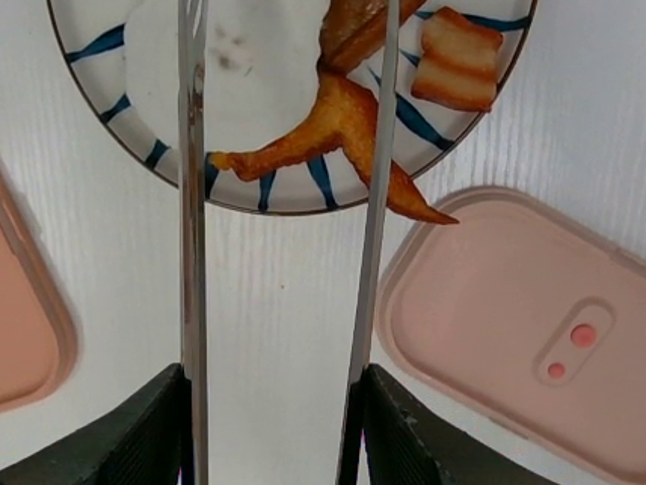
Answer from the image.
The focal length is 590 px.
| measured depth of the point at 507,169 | 10.8 in |
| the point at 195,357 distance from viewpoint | 11.9 in |
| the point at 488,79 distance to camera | 9.6 in |
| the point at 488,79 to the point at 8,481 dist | 8.8 in |
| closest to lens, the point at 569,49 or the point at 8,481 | the point at 8,481 |
